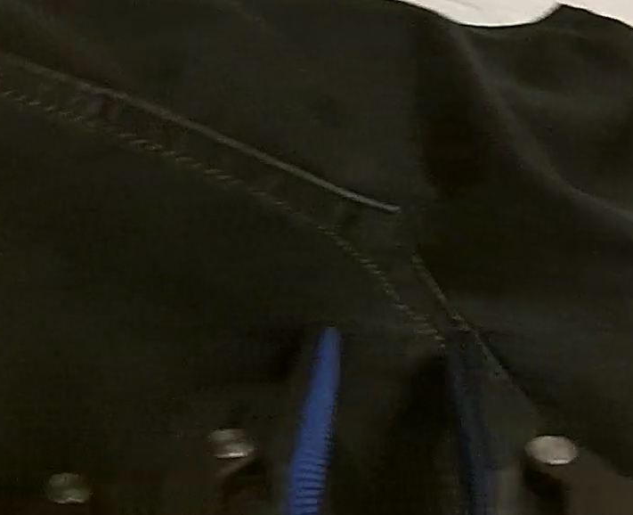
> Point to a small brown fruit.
Not found
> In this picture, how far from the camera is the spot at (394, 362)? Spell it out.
Five inches
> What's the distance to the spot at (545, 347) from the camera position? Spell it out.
Five inches
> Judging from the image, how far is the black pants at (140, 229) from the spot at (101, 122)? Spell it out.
One inch
